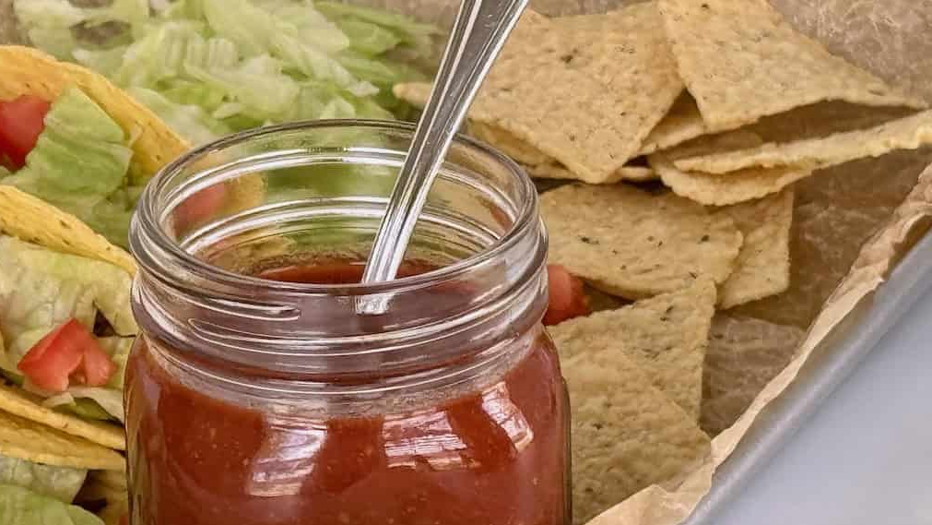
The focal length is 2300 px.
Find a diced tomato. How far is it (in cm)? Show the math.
Position in the image: (67, 360)
Opposite edges: (18, 362), (109, 356)
Span in the image = √((109 − 18)² + (362 − 356)²) = 91 px
Real span ≈ 1.7 cm
Distance = focal length × real span ÷ span in the image = 2300 × 1.7 ÷ 91 = 43.0 cm
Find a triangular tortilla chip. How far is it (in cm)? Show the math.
Position in the image: (635, 238)
Opposite edges: (545, 222), (735, 256)
Span in the image = √((735 − 545)² + (256 − 222)²) = 193 px
Real span ≈ 4.2 cm
Distance = focal length × real span ÷ span in the image = 2300 × 4.2 ÷ 193 = 50.1 cm
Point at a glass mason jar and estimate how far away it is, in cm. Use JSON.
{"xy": [334, 405], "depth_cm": 34.7}
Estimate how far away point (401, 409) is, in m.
0.348
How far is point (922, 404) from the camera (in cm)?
46.5
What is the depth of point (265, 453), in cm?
35.0
